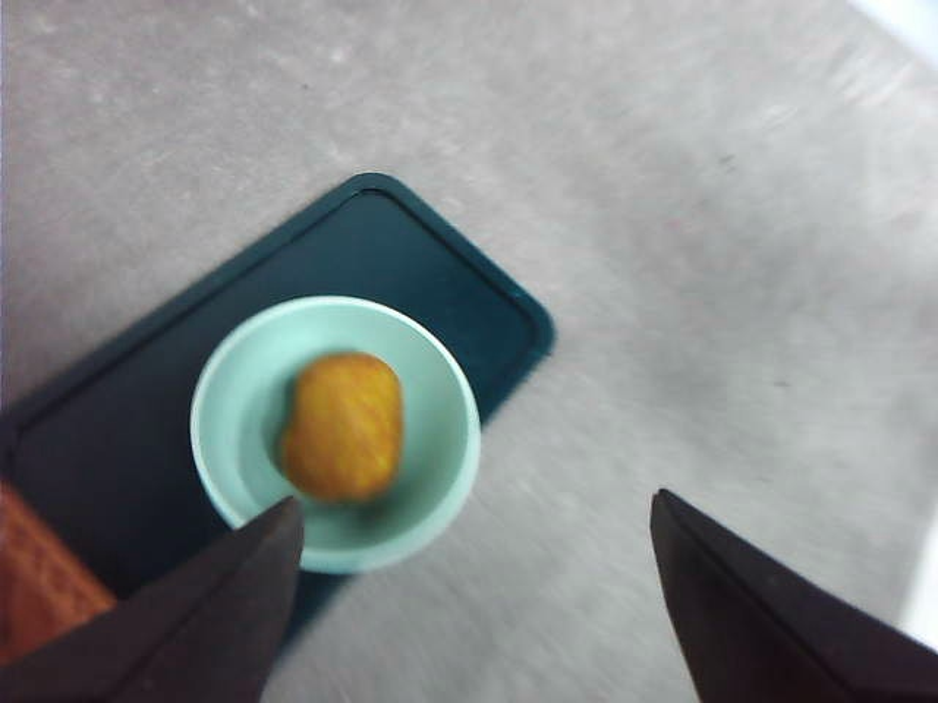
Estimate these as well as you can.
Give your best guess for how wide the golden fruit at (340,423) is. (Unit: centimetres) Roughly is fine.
5 centimetres.
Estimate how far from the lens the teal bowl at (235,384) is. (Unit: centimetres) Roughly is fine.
30 centimetres.
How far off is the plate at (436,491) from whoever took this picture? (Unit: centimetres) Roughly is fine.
30 centimetres.
